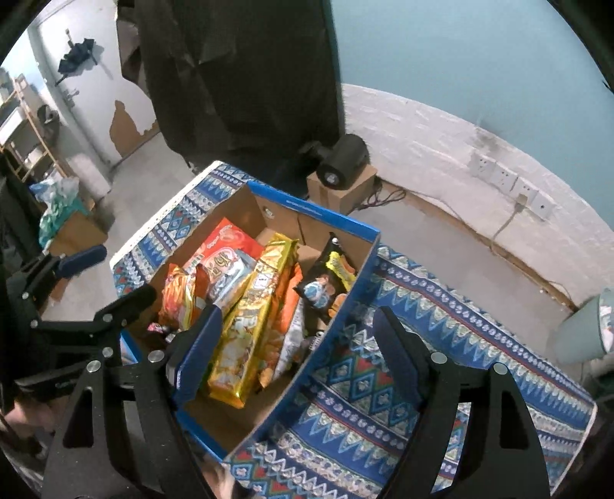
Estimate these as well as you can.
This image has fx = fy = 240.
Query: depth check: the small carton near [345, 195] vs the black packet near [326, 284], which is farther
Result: The small carton
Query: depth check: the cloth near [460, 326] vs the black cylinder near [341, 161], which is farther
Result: The black cylinder
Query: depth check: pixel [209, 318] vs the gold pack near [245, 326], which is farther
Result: The gold pack near [245, 326]
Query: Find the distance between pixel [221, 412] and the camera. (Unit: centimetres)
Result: 26.2 centimetres
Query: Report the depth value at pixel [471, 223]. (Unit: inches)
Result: 28.3 inches
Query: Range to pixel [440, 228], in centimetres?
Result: 78.9 centimetres
